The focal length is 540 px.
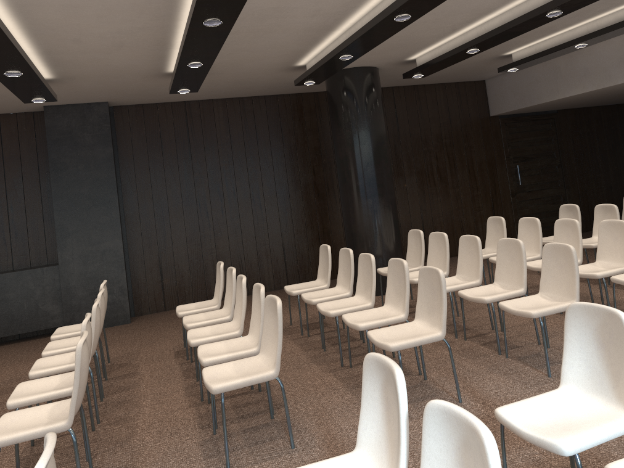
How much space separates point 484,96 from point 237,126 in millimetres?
4768

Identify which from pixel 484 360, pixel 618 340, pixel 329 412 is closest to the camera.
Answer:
pixel 618 340

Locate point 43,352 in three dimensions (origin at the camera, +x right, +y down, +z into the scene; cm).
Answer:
(-232, 101, 488)

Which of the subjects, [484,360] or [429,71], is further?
[429,71]

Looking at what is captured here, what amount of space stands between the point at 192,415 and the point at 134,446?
51 cm

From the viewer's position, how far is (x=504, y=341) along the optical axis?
5077 mm

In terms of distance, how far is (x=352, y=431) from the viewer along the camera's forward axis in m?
3.75

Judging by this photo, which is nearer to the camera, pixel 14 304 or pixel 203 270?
pixel 14 304

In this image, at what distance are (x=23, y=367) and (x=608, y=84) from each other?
8.28m

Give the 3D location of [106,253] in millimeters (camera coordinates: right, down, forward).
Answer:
(-2870, 258, 7697)

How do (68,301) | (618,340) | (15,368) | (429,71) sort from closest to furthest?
(618,340), (15,368), (429,71), (68,301)

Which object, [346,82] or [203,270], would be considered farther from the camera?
[203,270]

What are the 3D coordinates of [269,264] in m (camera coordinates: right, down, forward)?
(-0.68, 0.47, 8.83)

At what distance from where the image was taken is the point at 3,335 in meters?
7.41

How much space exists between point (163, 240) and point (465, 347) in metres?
4.95

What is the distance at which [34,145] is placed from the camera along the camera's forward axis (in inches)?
302

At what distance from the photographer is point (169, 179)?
8.27 meters

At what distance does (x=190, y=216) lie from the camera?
8.41 meters

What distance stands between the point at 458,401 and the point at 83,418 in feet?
8.21

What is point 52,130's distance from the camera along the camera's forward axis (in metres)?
7.37

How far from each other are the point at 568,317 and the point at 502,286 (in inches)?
95.0

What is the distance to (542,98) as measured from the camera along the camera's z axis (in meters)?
8.65

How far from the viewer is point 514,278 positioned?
16.6 ft
